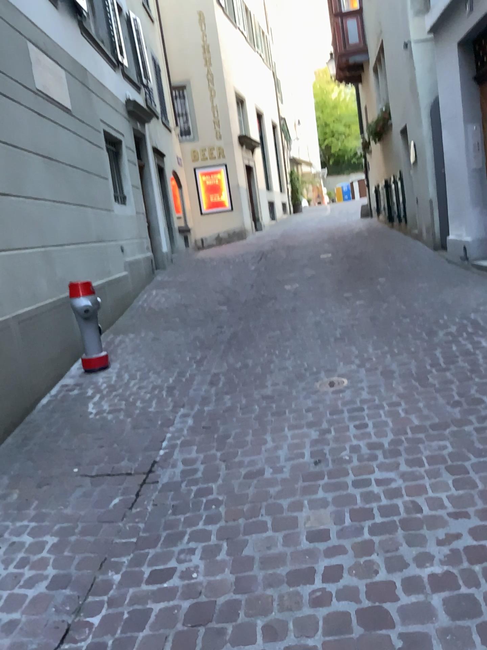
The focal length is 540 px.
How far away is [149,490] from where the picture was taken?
261cm

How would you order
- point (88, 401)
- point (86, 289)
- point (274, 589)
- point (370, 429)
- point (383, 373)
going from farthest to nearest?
1. point (86, 289)
2. point (88, 401)
3. point (383, 373)
4. point (370, 429)
5. point (274, 589)

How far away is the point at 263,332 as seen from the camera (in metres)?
4.85

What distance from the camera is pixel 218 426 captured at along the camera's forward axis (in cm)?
319

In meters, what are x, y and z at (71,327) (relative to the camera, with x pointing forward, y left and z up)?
(4.84, 1.53, -0.09)

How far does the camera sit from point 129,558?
2143 mm

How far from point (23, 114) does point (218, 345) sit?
2552 millimetres

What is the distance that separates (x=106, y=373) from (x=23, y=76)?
104 inches

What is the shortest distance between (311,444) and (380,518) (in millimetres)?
730

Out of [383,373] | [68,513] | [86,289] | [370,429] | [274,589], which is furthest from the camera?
[86,289]

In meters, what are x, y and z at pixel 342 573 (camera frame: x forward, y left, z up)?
(1.80, -0.33, -0.85)

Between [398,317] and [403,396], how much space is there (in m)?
1.51

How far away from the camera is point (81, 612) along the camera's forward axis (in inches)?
74.1

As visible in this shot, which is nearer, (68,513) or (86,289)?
(68,513)

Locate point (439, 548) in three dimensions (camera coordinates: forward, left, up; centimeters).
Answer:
(183, -66, -77)

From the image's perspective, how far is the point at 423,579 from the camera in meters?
1.71

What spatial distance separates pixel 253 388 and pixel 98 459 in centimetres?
113

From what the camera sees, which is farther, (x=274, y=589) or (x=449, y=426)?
(x=449, y=426)

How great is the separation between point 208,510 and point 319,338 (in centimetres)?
240

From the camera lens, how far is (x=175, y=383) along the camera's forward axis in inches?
159

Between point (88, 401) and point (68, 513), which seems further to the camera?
point (88, 401)

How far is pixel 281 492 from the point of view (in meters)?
2.35

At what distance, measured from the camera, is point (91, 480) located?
9.22 feet
